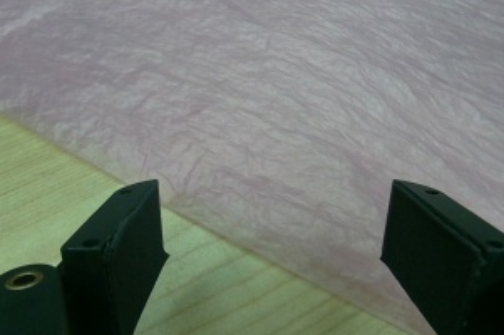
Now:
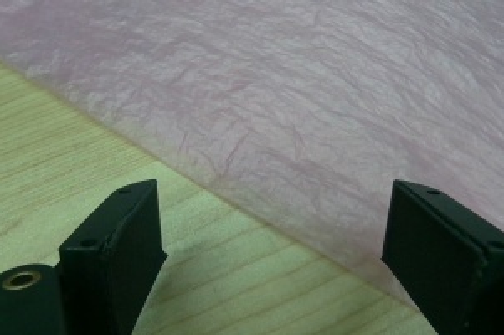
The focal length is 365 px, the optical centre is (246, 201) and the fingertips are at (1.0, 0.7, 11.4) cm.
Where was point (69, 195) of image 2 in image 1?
[38, 220]
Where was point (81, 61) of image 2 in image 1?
[47, 93]
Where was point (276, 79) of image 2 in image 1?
[231, 102]
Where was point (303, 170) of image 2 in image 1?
[255, 184]
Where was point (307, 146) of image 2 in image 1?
[259, 163]
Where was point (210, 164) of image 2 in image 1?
[169, 184]
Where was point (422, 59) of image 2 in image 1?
[365, 77]
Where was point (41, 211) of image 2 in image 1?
[11, 237]
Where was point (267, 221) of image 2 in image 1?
[221, 234]
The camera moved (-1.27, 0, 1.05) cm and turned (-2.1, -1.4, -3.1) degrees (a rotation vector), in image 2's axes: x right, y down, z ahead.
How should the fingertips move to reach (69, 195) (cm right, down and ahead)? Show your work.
Match in image 1: (38, 220)
Lens distortion: small
Without the rotation = (38, 220) rotated by (2.1, 1.4, 3.1) degrees = (49, 196)
Shift in x = 49 - 69 = -20 px
Pixels from centre = 49 - 246 = -197 px
Depth = (focal length * move right - pixels from centre * move ahead) / shift = (365 * (-1.27) - (-197) * 1.05) / (-20) = (-463.55 - (-206.85)) / (-20) = -256.7 / (-20) = 12.8 cm
Right of the camera = (x - centre x) * depth / focal length = (69 - 246) * 12.8 / 365 = -6.2 cm
Down from the camera = (y - centre y) * depth / focal length = (195 - 201) * 12.8 / 365 = -0.2 cm
Offset = (right, down, depth) - fingertips = (-6.2, -0.2, 12.8) - (1.0, 0.7, 11.4) = (-7.2, -0.9, 1.4) cm
Between the fingers? no
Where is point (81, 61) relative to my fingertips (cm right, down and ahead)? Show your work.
Match in image 1: (47, 93)
Lens distortion: small
Without the rotation = (47, 93) rotated by (2.1, 1.4, 3.1) degrees = (63, 69)
Shift in x = 63 - 81 = -18 px
Pixels from centre = 63 - 246 = -183 px
Depth = (focal length * move right - pixels from centre * move ahead) / shift = (365 * (-1.27) - (-183) * 1.05) / (-18) = (-463.55 - (-192.15)) / (-18) = -271.4 / (-18) = 15.1 cm
Right of the camera = (x - centre x) * depth / focal length = (81 - 246) * 15.1 / 365 = -6.8 cm
Down from the camera = (y - centre y) * depth / focal length = (61 - 201) * 15.1 / 365 = -5.8 cm
Offset = (right, down, depth) - fingertips = (-6.8, -5.8, 15.1) - (1.0, 0.7, 11.4) = (-7.8, -6.5, 3.7) cm
Between the fingers? no
